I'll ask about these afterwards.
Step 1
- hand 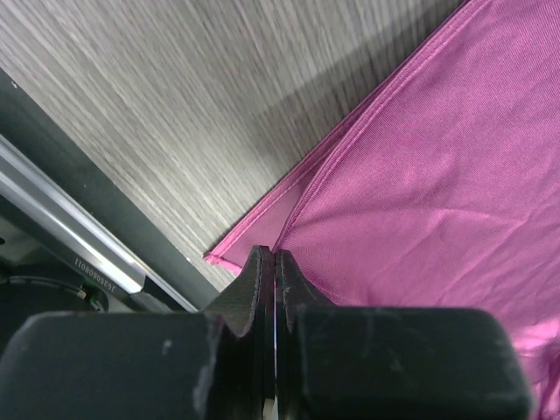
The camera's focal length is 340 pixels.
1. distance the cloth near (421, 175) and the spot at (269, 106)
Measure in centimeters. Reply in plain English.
A string stretched from the cloth near (421, 175) to the spot at (269, 106) would measure 9.2 cm.
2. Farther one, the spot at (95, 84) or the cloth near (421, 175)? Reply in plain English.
When the spot at (95, 84) and the cloth near (421, 175) are compared by camera distance, the farther is the cloth near (421, 175).
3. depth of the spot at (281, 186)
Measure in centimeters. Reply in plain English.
The range from the camera to the spot at (281, 186) is 18.2 cm.
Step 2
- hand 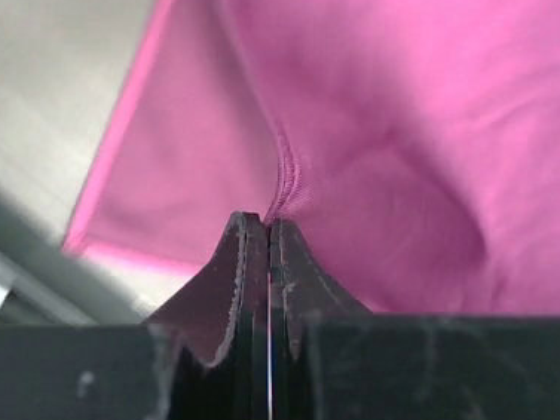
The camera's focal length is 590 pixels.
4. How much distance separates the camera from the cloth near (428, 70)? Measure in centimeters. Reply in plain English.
In this image, the depth of the cloth near (428, 70) is roughly 26.6 cm.
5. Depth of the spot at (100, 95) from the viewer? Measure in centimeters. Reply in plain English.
From the viewpoint of this photo, the spot at (100, 95) is 24.3 cm away.
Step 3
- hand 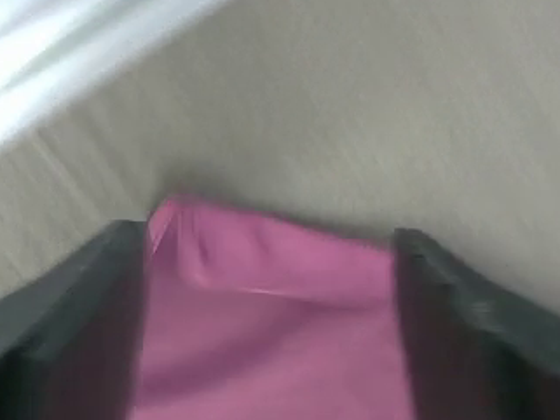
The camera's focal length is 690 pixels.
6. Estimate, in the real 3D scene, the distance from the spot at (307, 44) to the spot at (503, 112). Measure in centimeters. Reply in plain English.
The 3D distance between the spot at (307, 44) and the spot at (503, 112) comes to 9.5 cm.
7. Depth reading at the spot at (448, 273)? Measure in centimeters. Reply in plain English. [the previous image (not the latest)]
The estimated depth of the spot at (448, 273) from the camera is 31.8 cm.
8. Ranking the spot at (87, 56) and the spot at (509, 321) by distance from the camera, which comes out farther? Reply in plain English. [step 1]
Of the spot at (87, 56) and the spot at (509, 321), the one with the larger depth is the spot at (509, 321).
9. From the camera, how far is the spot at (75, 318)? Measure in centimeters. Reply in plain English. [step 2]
The estimated depth of the spot at (75, 318) from the camera is 30.8 cm.
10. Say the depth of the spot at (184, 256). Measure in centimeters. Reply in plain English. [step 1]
The range from the camera to the spot at (184, 256) is 21.0 cm.
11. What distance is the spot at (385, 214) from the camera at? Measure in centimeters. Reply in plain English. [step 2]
Seen from the camera, the spot at (385, 214) lies at a depth of 29.6 cm.
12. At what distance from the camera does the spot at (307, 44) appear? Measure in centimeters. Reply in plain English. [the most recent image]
The camera is separated from the spot at (307, 44) by 27.9 cm.
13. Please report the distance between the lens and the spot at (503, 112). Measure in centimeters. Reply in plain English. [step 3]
In camera coordinates, the spot at (503, 112) has a depth of 30.3 cm.
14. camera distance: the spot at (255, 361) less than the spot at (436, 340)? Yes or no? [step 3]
no
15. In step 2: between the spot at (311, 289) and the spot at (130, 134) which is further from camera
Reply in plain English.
Looking at the spot at (311, 289) and the spot at (130, 134), the one further back is the spot at (130, 134).
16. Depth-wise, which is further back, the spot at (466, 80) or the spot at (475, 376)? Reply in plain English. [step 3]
Between the spot at (466, 80) and the spot at (475, 376), the one lying at greater depth is the spot at (466, 80).
